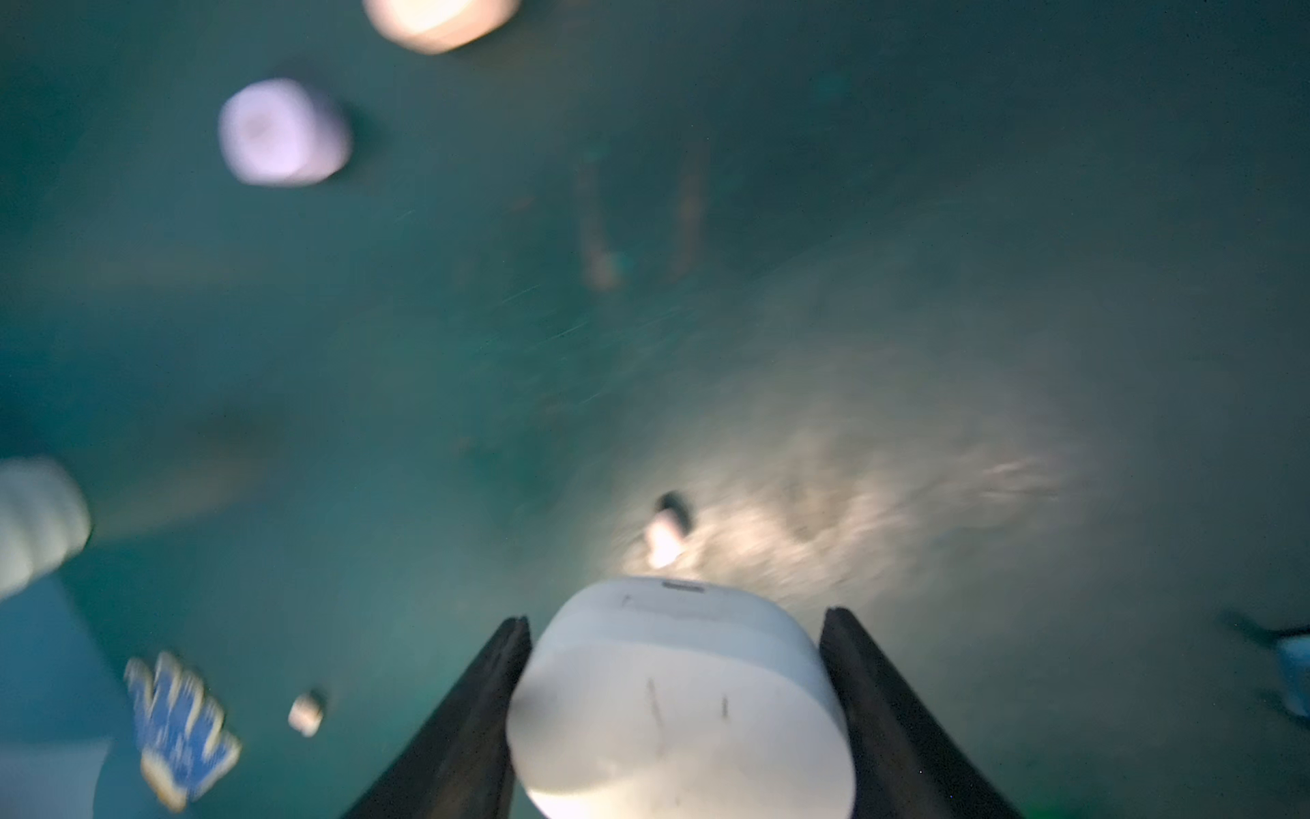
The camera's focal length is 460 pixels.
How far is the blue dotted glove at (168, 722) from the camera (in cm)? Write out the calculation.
True span ≈ 15.6 cm
Edge pixels: (127, 665), (212, 784)
Span in the image = √((212 - 127)² + (784 - 665)²) = 146 px
Depth = focal length × true span / span in the image = 460 × 15.6 / 146 = 49.2 cm
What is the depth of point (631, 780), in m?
0.070
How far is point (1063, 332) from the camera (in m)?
0.161
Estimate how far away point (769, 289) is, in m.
0.191
